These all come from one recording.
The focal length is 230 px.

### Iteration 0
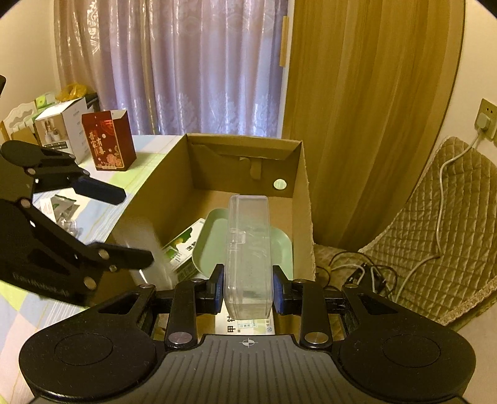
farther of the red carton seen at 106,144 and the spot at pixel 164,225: the red carton seen at 106,144
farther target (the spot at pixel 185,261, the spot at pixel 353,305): the spot at pixel 185,261

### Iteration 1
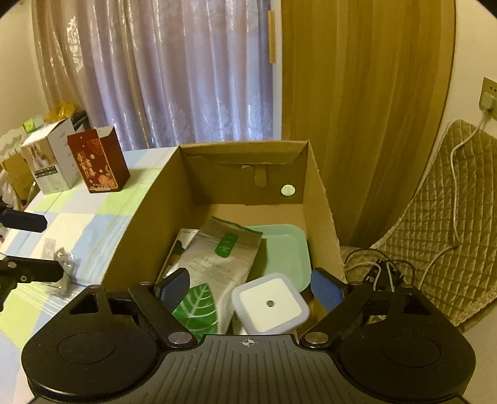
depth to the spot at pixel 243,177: 39.2 centimeters
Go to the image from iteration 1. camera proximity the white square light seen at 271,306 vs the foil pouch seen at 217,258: the white square light
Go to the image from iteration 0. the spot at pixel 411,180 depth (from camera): 65.8 centimeters
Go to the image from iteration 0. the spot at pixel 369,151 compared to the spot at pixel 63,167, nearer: the spot at pixel 63,167
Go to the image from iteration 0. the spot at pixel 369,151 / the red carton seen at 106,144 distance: 73.5 centimeters
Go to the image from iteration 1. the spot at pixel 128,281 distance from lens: 22.2 centimeters
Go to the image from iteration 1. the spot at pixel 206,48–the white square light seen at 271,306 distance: 142.3 centimeters
